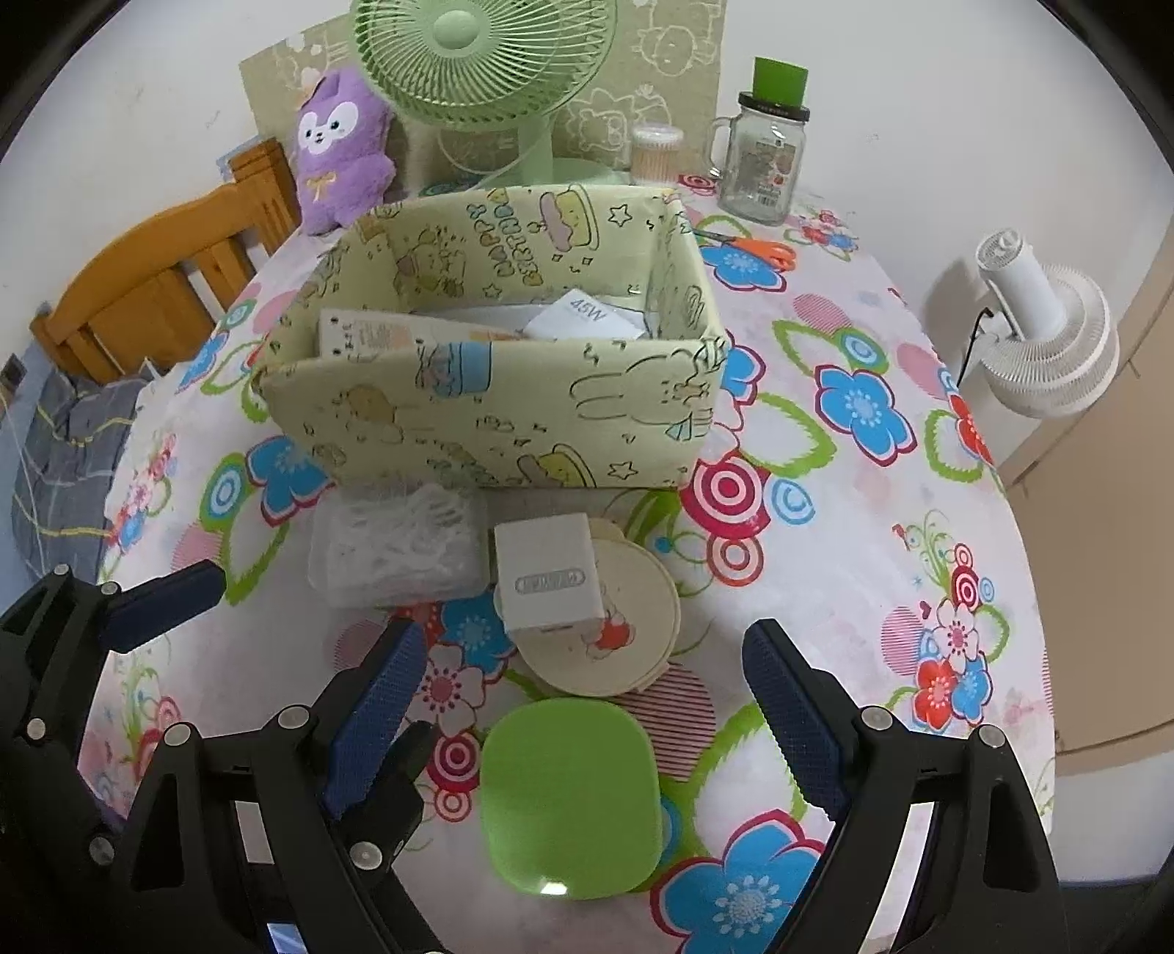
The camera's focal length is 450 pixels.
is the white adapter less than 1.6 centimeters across no
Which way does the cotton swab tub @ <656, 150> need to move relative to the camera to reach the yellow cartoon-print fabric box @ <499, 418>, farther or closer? closer
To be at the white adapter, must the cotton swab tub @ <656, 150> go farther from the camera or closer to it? closer
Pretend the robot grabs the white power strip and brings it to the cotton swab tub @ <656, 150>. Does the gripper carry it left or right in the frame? right
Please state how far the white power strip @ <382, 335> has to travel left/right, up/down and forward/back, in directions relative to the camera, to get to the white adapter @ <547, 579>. right by 8.3 centimeters, down by 11.0 centimeters, back by 1.9 centimeters
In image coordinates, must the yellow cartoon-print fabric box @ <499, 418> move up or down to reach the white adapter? down
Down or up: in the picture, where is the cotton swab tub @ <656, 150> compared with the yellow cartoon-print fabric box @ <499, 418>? up
